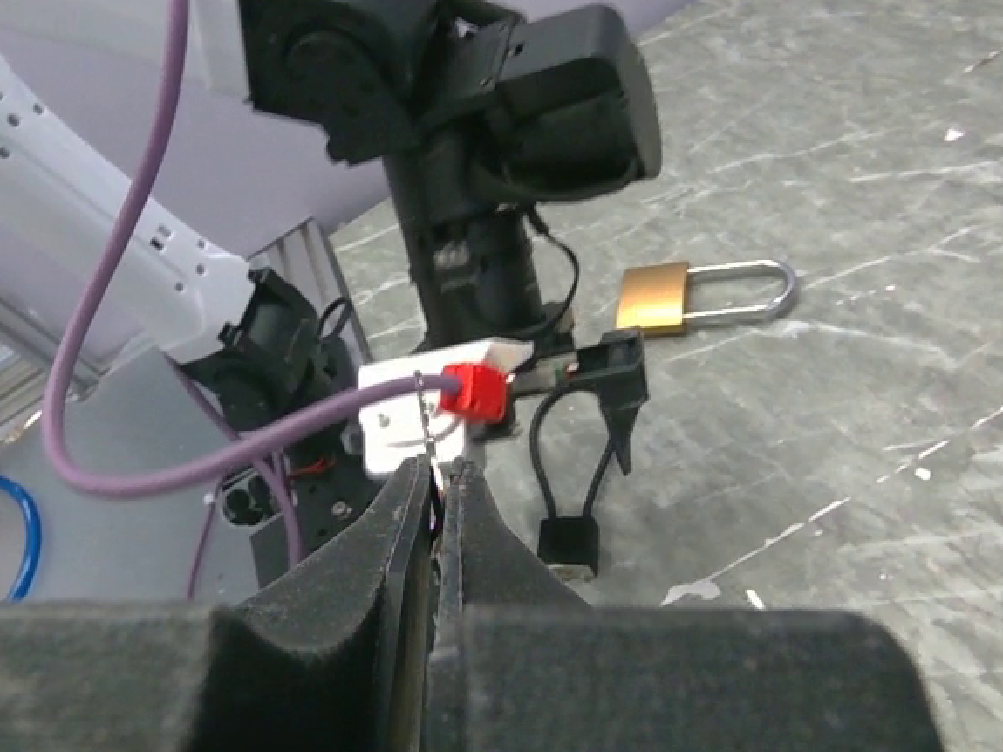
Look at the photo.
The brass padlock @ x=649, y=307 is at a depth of 51 cm.
